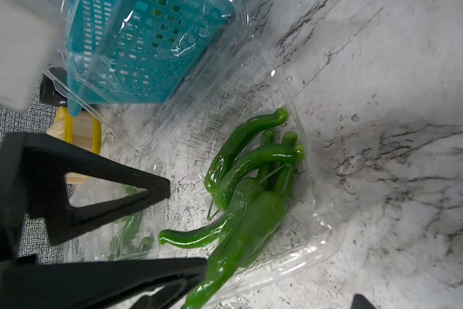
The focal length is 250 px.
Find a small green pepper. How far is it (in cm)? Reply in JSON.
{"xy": [259, 123], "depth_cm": 19.6}
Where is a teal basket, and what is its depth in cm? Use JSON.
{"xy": [148, 15], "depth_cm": 21.8}
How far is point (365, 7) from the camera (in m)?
0.167
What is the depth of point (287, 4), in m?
0.213
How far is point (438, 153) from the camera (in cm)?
13.3
